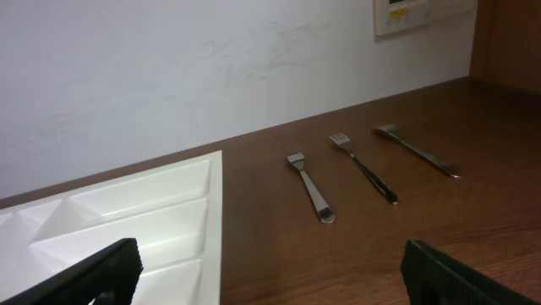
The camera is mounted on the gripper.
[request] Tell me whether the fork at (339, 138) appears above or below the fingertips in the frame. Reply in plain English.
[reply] The fork at (339, 138) appears above the fingertips in the frame.
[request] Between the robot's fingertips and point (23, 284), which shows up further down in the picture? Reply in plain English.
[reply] In the picture, point (23, 284) appears further down.
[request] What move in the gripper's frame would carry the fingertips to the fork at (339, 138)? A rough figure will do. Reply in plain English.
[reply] The TCP reaches the fork at (339, 138) after a tool-frame translation of 5 inches to the right, 5 inches down and 16 inches forward.
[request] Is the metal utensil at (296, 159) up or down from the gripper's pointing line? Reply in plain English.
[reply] To aim directly at the metal utensil at (296, 159), the end effector must shift, in its own frame, down.
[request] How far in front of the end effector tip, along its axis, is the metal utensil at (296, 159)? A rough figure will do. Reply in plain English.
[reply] Along the tool axis, the metal utensil at (296, 159) sits beyond the tool tip by 14 inches.
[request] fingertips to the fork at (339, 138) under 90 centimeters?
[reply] Yes
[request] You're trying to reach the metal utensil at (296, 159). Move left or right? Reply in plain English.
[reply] In this image, the metal utensil at (296, 159) sits on the gripper's right.
